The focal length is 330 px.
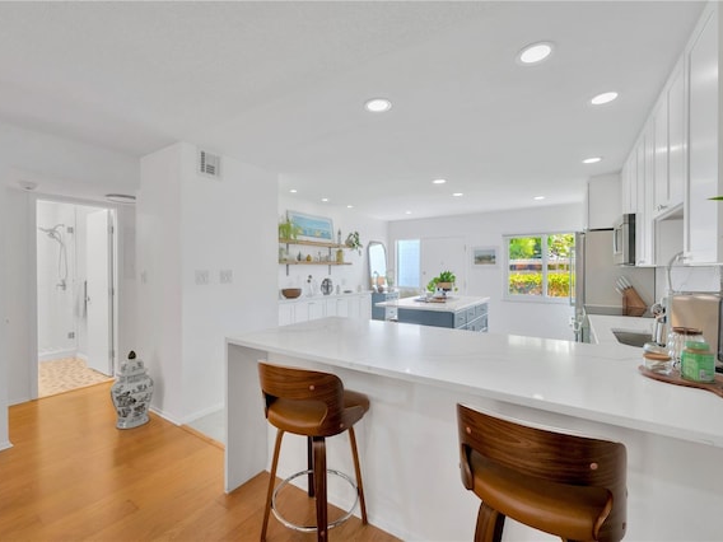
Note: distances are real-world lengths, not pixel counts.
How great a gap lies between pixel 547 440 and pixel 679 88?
189cm

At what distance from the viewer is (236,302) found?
10.5ft

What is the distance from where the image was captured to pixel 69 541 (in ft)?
5.01

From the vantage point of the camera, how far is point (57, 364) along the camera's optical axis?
4237mm

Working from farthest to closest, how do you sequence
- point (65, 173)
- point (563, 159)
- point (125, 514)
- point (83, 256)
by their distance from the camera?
point (83, 256), point (563, 159), point (65, 173), point (125, 514)

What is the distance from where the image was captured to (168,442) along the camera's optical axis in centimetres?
246

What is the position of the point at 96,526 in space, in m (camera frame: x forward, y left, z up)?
(1.62, 1.36, -1.30)

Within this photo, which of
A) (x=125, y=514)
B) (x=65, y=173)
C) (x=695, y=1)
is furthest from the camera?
(x=65, y=173)

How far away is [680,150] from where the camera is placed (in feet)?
5.27

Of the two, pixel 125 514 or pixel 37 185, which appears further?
pixel 37 185

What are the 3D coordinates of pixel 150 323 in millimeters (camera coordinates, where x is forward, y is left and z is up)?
(2957, 1953, -487)

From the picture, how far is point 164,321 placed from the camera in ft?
9.32

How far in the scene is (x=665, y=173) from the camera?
6.11 feet

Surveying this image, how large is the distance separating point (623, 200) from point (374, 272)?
4493 millimetres

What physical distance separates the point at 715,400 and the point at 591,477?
21.3 inches

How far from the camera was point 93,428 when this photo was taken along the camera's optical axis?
8.57ft

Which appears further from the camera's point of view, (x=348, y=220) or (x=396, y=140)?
(x=348, y=220)

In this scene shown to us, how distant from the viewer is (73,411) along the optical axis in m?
2.89

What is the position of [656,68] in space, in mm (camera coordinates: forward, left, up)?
(1798, -1538, 1065)

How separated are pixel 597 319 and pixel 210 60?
3.48 m

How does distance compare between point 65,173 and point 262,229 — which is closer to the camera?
point 65,173

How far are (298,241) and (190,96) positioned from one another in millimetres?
3180

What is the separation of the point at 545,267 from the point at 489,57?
5116 mm
